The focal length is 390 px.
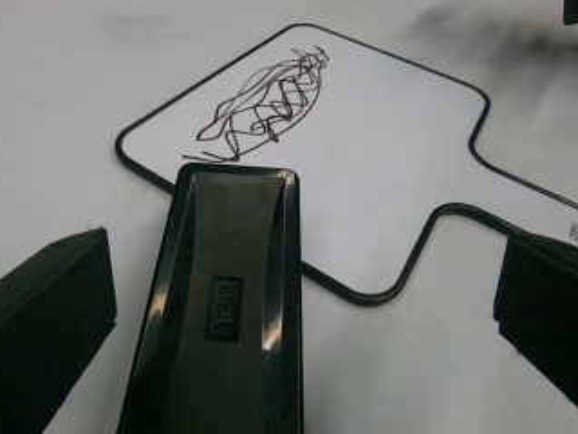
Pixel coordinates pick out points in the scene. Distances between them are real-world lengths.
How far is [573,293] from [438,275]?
0.346 ft

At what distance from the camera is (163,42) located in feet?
0.918

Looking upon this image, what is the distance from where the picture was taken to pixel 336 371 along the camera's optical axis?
5.60 inches

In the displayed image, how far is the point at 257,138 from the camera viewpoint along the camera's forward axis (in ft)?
0.714

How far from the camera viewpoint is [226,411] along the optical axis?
0.102 m

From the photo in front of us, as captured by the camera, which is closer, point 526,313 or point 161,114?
point 526,313

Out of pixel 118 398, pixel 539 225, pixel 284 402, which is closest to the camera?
pixel 284 402

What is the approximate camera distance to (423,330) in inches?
6.21

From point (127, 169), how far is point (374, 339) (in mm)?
141

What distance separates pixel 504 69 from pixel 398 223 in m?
0.209

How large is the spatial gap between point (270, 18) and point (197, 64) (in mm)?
97

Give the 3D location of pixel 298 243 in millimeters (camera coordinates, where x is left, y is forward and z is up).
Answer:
(-3, 141, -9)

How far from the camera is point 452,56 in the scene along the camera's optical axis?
31.9cm

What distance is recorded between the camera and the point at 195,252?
13.1 cm

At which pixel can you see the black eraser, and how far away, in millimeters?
(224, 299), 122 millimeters

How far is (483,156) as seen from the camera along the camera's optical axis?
0.237m

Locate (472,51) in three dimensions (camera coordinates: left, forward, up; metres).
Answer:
(-0.151, 0.329, 0.137)

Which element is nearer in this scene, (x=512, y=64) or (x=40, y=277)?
(x=40, y=277)
